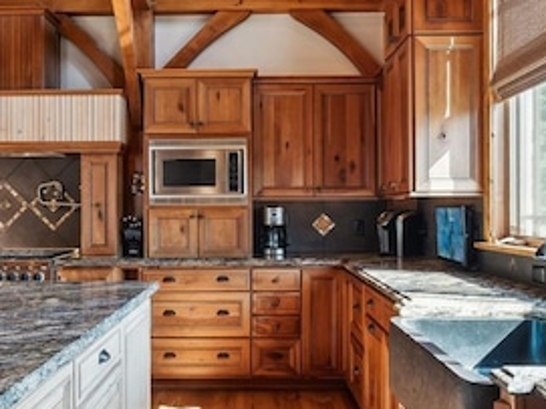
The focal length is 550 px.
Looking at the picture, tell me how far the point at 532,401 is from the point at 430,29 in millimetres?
2504

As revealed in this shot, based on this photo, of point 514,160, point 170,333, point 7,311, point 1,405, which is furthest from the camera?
point 170,333

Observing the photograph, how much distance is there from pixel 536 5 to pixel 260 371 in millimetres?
2803

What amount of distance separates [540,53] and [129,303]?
2.09 m

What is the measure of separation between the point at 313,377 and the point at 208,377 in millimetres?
744

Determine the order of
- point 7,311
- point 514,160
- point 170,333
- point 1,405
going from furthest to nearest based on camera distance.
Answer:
1. point 170,333
2. point 514,160
3. point 7,311
4. point 1,405

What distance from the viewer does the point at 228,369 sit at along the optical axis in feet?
12.9

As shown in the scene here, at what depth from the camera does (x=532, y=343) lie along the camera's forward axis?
2.02 m

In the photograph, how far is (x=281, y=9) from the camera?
4545mm

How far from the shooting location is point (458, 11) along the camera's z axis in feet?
10.8

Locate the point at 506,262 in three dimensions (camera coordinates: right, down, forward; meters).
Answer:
(1.19, 0.30, 2.94)

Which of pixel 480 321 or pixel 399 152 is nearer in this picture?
pixel 480 321

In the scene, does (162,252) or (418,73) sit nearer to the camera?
(418,73)

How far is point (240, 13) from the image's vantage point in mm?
4555

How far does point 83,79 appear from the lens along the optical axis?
4638mm

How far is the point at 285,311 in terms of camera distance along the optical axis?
3.97 meters

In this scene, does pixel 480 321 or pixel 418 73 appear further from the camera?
pixel 418 73

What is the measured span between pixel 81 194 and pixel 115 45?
1338 mm

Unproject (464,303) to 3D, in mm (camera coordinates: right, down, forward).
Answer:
(731, 381, 2199)

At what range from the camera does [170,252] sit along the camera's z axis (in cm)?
416

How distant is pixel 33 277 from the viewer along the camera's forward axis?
3.84m

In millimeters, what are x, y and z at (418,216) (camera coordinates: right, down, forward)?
(1075, 89, 4253)

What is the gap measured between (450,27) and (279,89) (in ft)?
4.78
